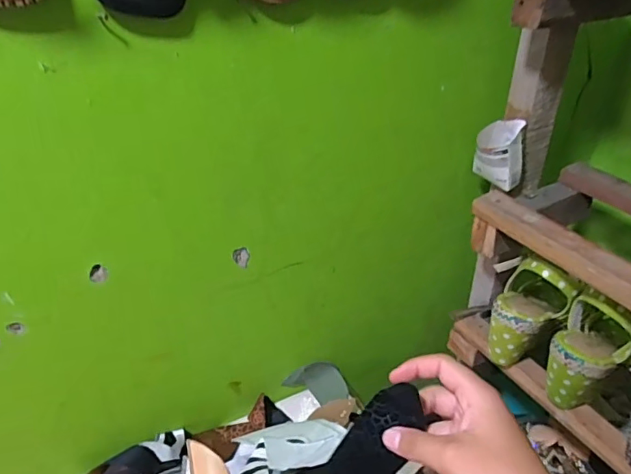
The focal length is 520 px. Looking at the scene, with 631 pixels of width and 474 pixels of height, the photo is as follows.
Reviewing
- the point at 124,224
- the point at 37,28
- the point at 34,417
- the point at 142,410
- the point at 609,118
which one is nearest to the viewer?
the point at 37,28

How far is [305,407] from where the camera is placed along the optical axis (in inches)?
28.75

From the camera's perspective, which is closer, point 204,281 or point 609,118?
point 204,281

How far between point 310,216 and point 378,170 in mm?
108

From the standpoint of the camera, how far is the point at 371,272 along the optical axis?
0.71 metres

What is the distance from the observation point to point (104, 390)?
592 mm

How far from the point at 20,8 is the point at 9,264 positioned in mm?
216

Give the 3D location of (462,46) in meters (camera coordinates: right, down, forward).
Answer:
(0.172, -0.222, 0.605)

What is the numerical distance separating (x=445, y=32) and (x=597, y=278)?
0.31 m

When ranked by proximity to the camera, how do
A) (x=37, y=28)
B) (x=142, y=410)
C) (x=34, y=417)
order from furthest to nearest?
(x=142, y=410) → (x=34, y=417) → (x=37, y=28)

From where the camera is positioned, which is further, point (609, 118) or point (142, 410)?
point (609, 118)

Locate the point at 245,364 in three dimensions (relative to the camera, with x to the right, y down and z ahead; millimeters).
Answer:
(-92, 168, 681)

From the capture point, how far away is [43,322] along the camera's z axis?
49.9 centimetres

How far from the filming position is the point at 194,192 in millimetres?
525

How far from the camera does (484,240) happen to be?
65.0 centimetres

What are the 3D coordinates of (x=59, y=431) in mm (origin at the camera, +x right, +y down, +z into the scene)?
(-292, 222, 590)

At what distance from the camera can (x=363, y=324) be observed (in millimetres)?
759

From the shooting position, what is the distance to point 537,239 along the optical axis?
0.57 m

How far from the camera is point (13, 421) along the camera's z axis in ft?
1.81

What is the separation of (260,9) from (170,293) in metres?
0.31

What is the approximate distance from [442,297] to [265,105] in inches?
18.21

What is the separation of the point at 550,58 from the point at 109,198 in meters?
0.50

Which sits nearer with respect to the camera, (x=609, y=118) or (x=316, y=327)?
(x=316, y=327)
